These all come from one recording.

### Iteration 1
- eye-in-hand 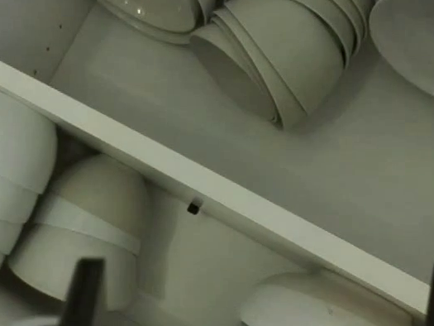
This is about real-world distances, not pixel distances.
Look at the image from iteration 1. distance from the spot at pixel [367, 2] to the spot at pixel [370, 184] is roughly 0.207 m
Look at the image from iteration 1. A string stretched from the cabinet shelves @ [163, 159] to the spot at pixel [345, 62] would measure 0.256 m.

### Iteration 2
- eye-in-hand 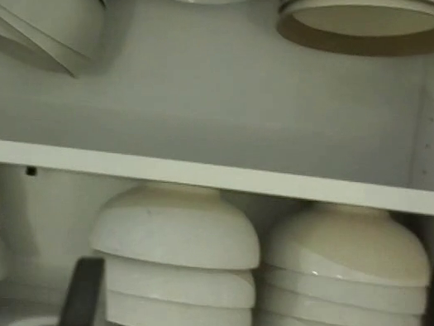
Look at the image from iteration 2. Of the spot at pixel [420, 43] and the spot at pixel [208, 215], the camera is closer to the spot at pixel [208, 215].
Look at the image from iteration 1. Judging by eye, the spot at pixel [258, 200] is 0.467 m from the camera.
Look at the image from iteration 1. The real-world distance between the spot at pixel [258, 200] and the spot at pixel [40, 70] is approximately 0.398 m.
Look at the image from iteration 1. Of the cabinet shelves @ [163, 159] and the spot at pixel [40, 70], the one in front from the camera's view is the cabinet shelves @ [163, 159].
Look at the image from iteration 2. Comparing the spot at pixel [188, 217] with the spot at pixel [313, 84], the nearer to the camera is the spot at pixel [188, 217].
